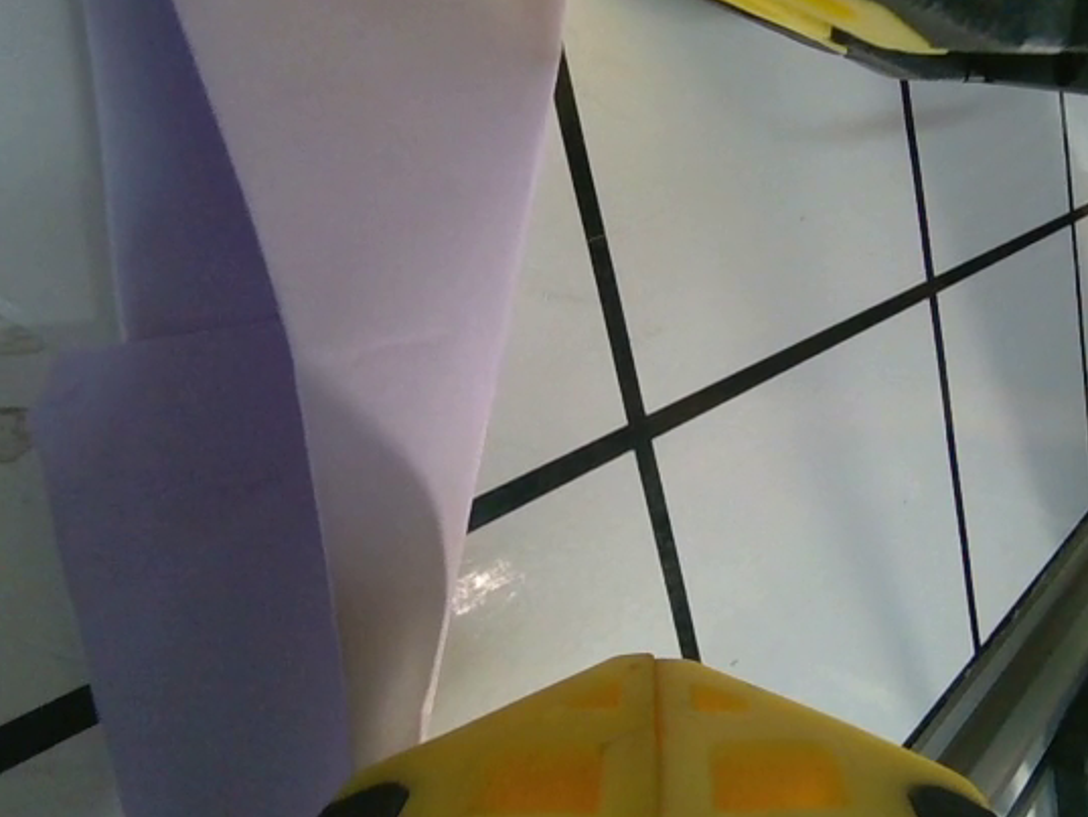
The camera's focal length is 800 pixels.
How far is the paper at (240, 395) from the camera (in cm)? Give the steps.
Physical span ≈ 4.7 cm
Edges: (50, 379), (487, 416)
Apparent span = √((487 - 50)² + (416 - 379)²) = 439 px
Distance from the camera = focal length × physical span / apparent span = 800 × 4.7 / 439 = 8.6 cm
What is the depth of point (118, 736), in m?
0.076
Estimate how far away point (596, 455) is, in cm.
11.8
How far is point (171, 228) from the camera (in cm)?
7.9
